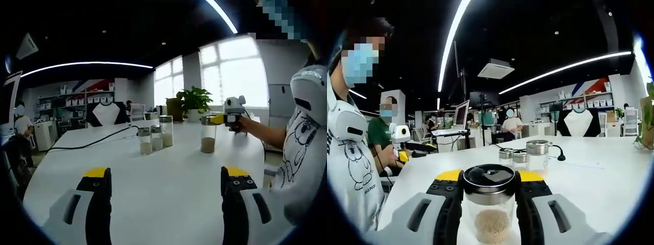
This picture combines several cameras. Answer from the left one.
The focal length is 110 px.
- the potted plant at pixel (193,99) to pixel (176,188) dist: 95 centimetres
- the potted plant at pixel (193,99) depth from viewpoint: 103 centimetres
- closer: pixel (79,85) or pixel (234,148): pixel (234,148)
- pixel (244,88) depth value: 184 centimetres
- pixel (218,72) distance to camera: 229 centimetres
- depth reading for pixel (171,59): 355 centimetres
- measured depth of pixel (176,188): 19 centimetres
